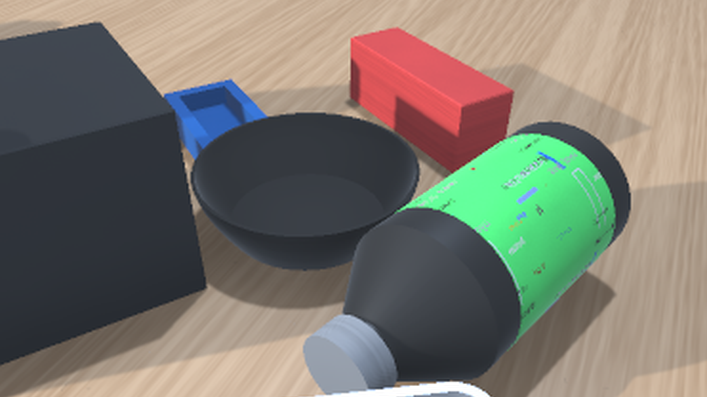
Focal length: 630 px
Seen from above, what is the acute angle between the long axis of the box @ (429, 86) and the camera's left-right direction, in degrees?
58°
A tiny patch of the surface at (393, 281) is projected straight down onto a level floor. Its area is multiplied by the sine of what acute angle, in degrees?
56°
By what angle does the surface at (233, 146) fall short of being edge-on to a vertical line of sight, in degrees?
19°
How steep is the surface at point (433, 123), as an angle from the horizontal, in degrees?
90°
